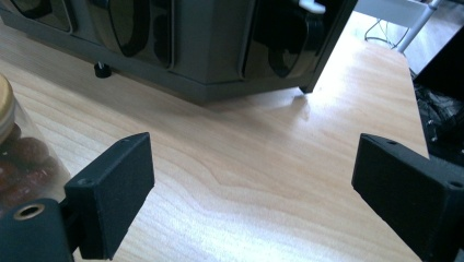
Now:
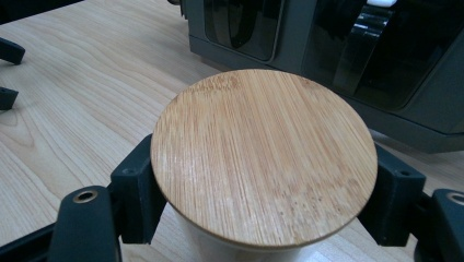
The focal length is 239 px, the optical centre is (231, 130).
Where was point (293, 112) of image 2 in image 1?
out of view
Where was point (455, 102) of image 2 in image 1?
[196, 56]
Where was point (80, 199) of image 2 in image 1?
on the gripper
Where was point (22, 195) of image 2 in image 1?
out of view
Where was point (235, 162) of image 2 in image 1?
out of view
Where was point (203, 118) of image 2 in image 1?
out of view
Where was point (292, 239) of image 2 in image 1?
out of view
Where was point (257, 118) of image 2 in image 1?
out of view
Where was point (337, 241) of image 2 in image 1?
hidden
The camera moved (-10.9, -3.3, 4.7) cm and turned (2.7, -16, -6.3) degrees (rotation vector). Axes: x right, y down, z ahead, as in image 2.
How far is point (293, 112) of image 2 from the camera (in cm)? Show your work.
Match in image 1: out of view, so can't triangulate
Depth by eye ≈ 6.6 cm
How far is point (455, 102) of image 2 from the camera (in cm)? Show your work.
Match in image 1: (196, 56)
Lens distortion: small
Corrected for the turn = (196, 56) rotated by (-2.7, 16, 6.3) degrees = (271, 68)
Disparity in x = 271 − 455 = -184 px
Pixels from centre = 271 − 231 = 40 px
Depth = (focal length × move right − pixels from centre × move ahead) / disparity = (239 × (-10.9) − 40 × 4.7) / (-184) = (-2605.1 − 188) / (-184) = -2793.1 / (-184) = 15.2 cm
